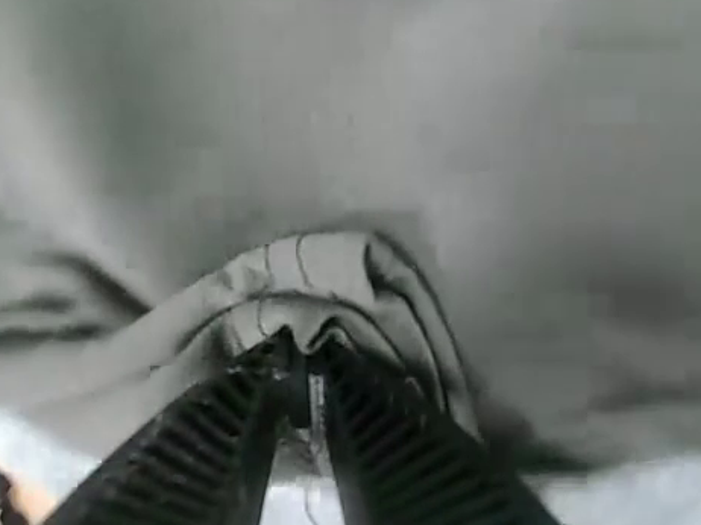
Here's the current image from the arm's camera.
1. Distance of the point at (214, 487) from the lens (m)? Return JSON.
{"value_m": 0.093}
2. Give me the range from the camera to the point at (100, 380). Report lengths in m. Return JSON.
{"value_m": 0.156}
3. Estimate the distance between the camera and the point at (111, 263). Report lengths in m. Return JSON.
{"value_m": 0.144}
